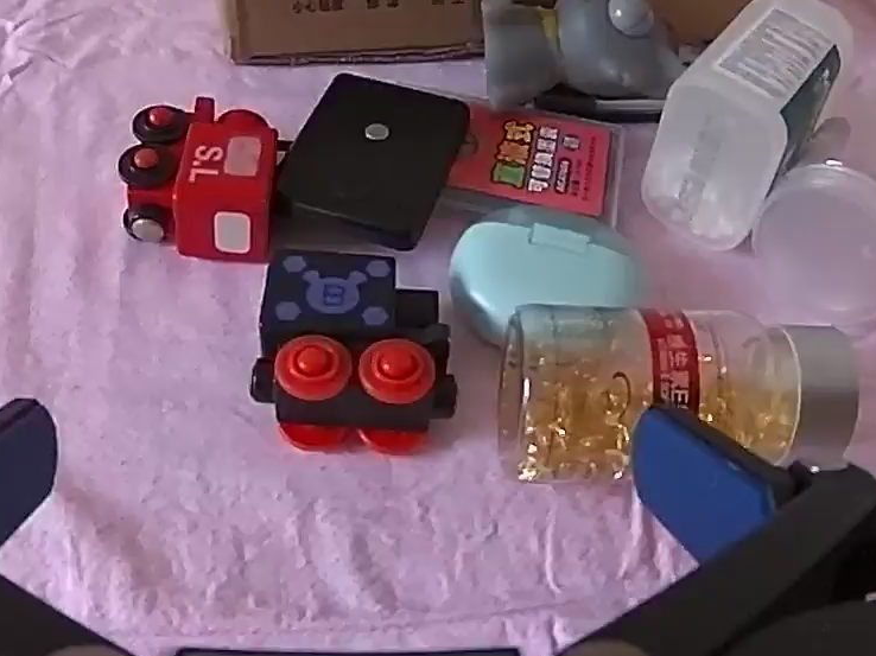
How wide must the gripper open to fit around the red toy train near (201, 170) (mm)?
49 mm
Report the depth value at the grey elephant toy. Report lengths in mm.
291 mm
